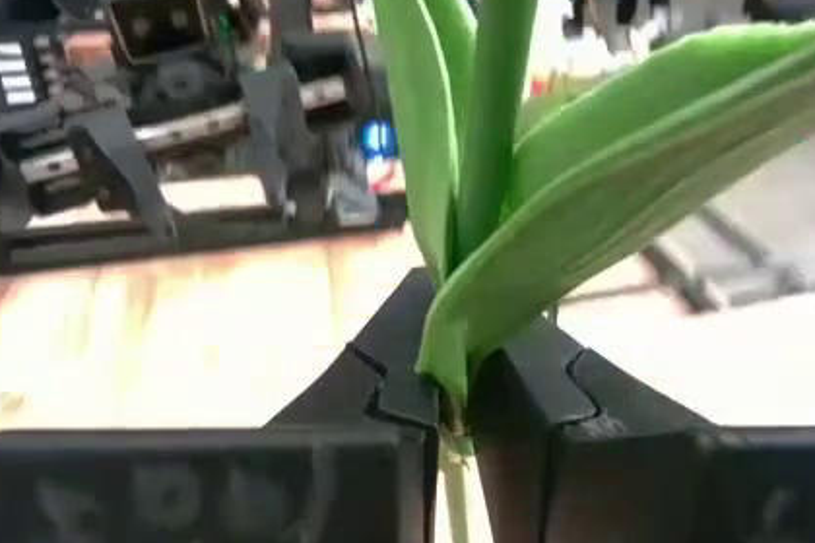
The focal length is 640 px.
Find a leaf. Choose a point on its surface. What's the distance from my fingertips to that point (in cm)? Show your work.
Where the fingertips would meet: pixel (464, 300), depth ~ 10.9 cm
Leaf: pixel (649, 146), depth ~ 6.9 cm
Ahead = object depth - fingertip depth = 6.9 - 10.9 = -4.0 cm
Right of the fingertips ~ 1.6 cm
Down from the fingertips ~ -2.4 cm
Straight-line distance = sqrt(ahead**2 + right**2 + down**2) = sqrt((-4.0)**2 + 1.6**2 + (-2.4)**2) = 4.9 cm
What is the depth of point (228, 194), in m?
0.82
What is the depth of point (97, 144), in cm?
29.0
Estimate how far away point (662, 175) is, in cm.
7.1
